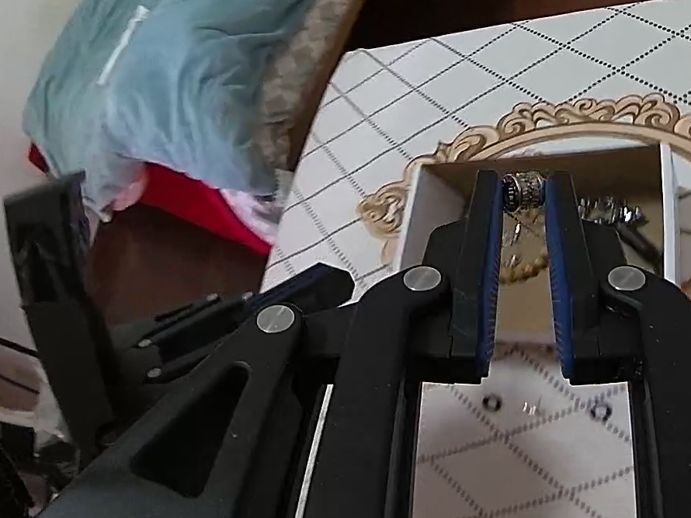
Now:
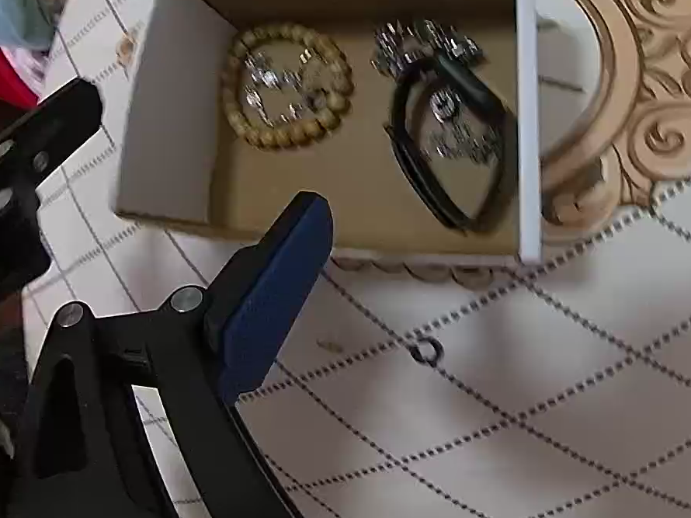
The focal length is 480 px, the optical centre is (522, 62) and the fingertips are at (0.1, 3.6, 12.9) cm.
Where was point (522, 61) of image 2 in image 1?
[665, 226]
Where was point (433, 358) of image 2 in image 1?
[605, 416]
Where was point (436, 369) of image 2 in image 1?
[605, 424]
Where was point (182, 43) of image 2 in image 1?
[434, 214]
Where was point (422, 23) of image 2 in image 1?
[605, 199]
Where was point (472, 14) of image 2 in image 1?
[636, 191]
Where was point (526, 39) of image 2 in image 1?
[667, 213]
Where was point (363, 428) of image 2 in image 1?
[546, 469]
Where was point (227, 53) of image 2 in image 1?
[462, 219]
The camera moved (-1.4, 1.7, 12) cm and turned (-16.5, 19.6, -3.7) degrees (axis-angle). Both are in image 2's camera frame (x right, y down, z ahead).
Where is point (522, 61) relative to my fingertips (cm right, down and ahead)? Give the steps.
Same point in image 1: (665, 226)
Lens distortion: too large to triangulate
Depth: about 15.6 cm
Right of the camera = (x - centre x) * depth / focal length = (522 - 522) * 15.6 / 480 = 0.0 cm
Down from the camera = (y - centre y) * depth / focal length = (61 - 62) * 15.6 / 480 = 0.0 cm
From the fingertips = (right, down, depth) - fingertips = (0.0, 0.0, 15.6) - (0.1, 3.6, 12.9) = (-0.1, -3.6, 2.7) cm
Is that point where the fingertips would close? no
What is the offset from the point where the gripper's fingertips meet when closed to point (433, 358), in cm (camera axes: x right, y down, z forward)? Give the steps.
Same point in image 1: (605, 416)
Lens distortion: too large to triangulate
Depth: about 18.4 cm
Right of the camera: about -4.0 cm
Down from the camera: about 13.3 cm
From the fingertips = (right, down, depth) - fingertips = (-4.0, 13.3, 18.4) - (0.1, 3.6, 12.9) = (-4.1, 9.7, 5.5) cm
Is that point where the fingertips would close? no
